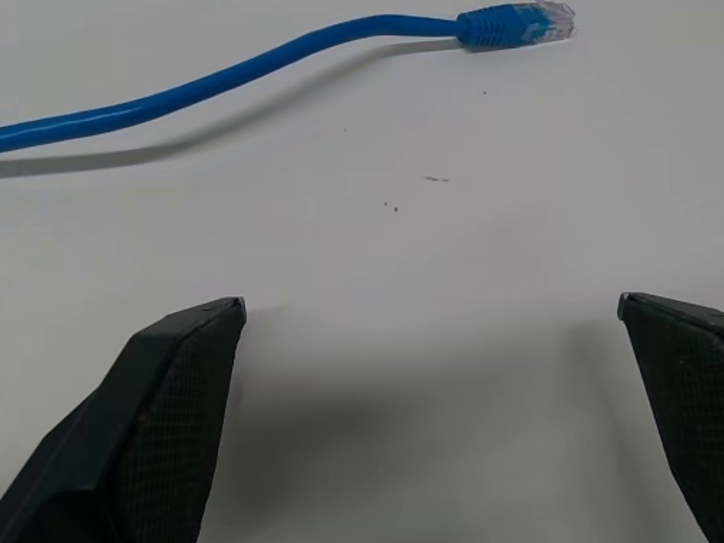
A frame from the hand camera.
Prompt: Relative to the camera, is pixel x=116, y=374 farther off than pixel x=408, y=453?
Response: no

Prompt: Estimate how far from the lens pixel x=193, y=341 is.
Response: approximately 79 mm

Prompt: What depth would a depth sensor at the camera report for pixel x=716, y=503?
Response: approximately 72 mm

